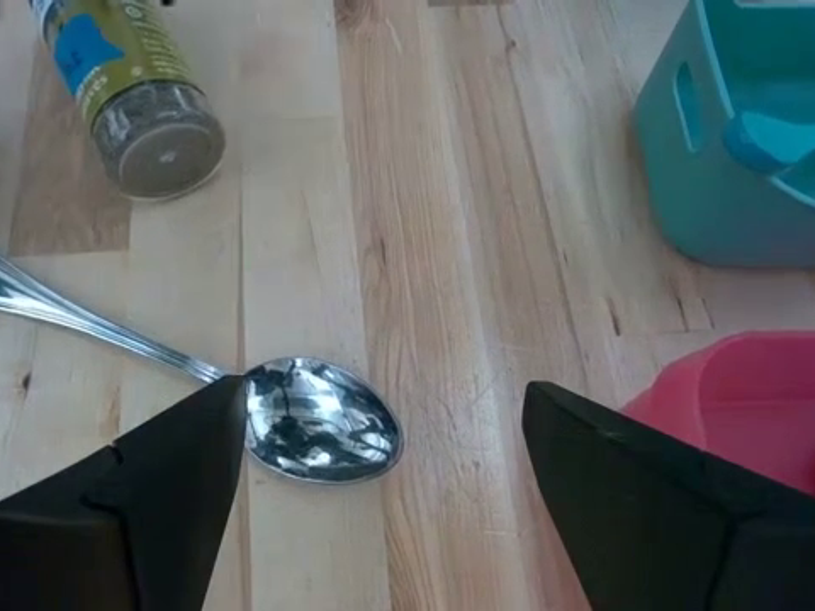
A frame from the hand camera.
Assuming the scoop at [771, 143] stays put, should the spoon at [323, 431] be carried down or up in the picture to reach it? up
Moving left or right — which one takes the gripper toward the scoop at [771, 143]? right
Answer right or left: where is the scoop at [771, 143] relative to the spoon at [323, 431] in the photo? right
